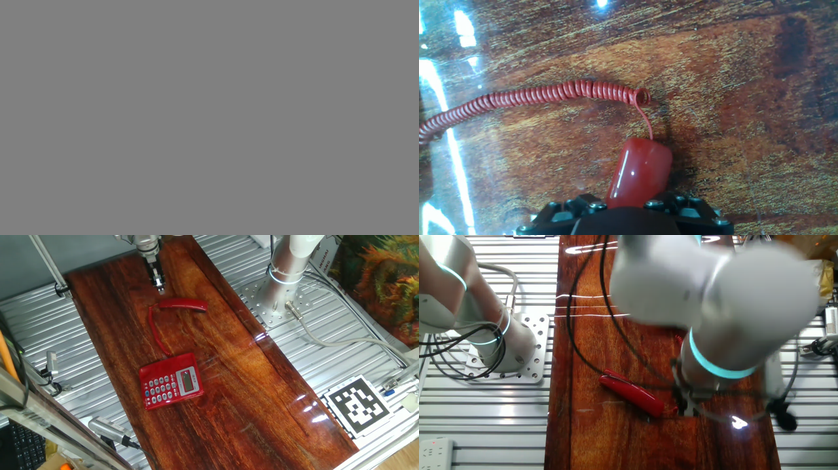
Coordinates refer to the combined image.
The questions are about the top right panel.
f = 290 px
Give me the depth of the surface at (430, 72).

29.9cm

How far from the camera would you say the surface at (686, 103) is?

27.0cm

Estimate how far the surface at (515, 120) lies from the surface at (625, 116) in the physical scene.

10.9cm

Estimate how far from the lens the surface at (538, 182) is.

29.1cm

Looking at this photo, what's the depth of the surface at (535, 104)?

28.7cm

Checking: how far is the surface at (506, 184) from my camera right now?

29.6cm

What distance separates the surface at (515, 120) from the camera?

29.0cm

